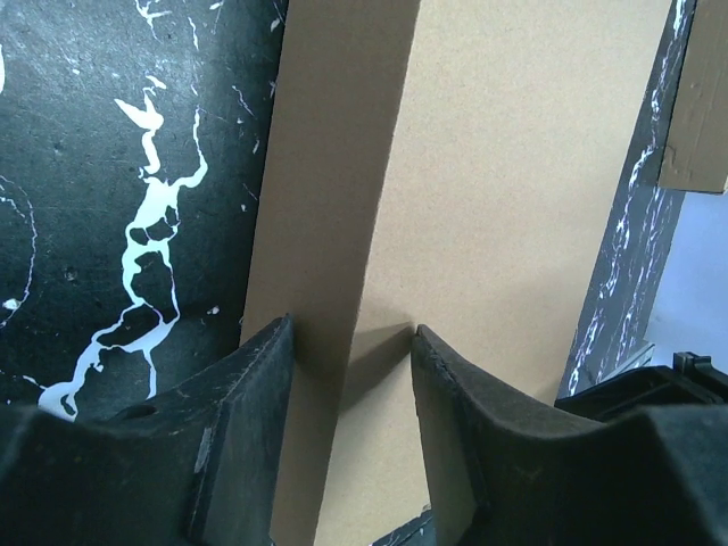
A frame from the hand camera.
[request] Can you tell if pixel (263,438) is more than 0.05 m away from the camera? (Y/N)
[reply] Y
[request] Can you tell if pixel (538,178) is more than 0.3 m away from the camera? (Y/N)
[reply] N
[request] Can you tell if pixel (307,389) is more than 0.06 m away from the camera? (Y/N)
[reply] Y
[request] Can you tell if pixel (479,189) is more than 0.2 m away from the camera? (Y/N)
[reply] N
